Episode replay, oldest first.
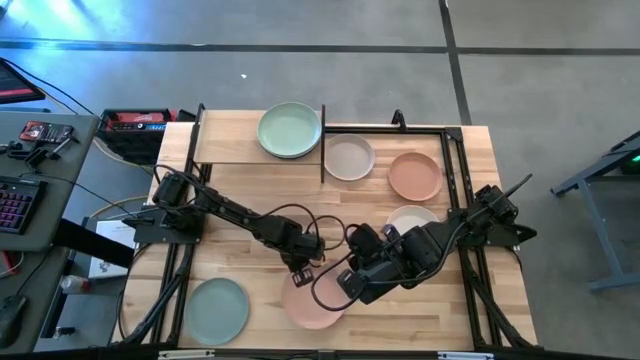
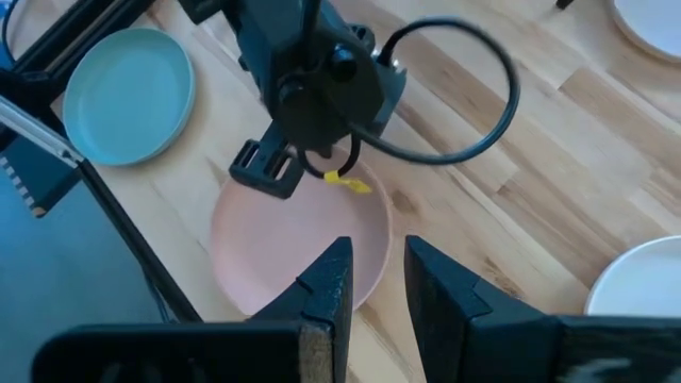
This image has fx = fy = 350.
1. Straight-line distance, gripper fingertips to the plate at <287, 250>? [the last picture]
approx. 29 cm
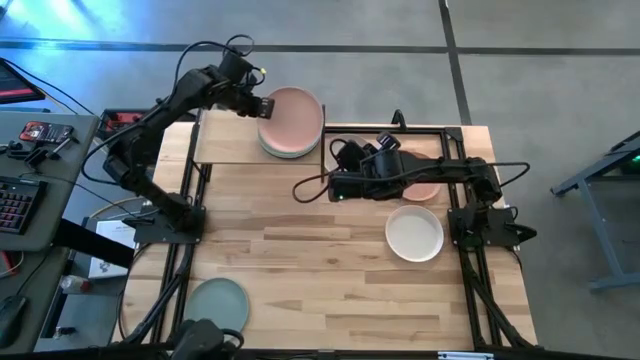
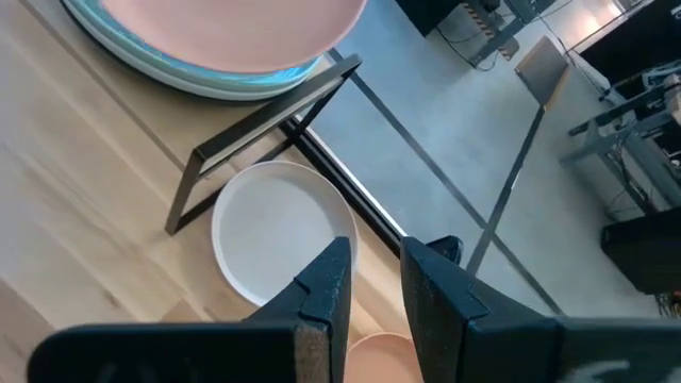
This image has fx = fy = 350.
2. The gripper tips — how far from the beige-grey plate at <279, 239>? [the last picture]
approx. 33 cm
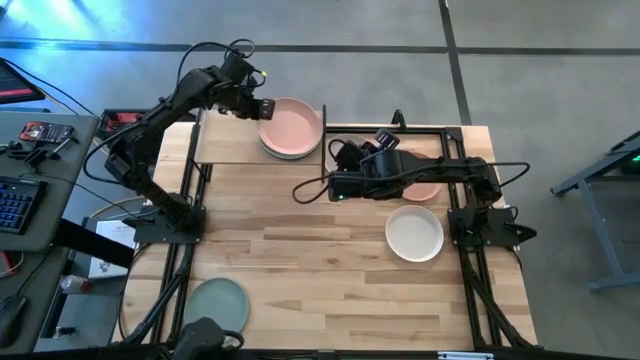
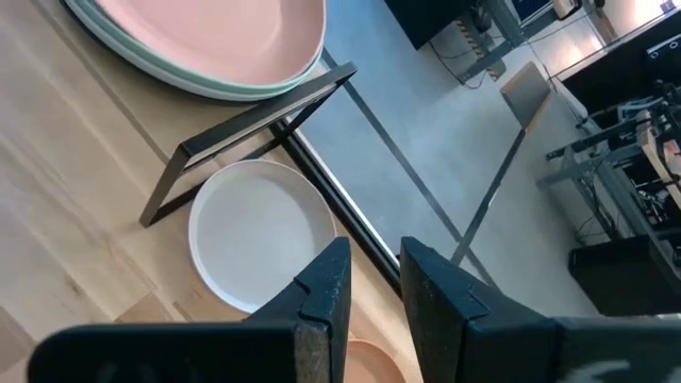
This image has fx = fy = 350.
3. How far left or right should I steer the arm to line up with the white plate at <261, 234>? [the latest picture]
left by 12 cm
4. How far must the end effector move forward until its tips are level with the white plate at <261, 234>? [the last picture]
approx. 28 cm
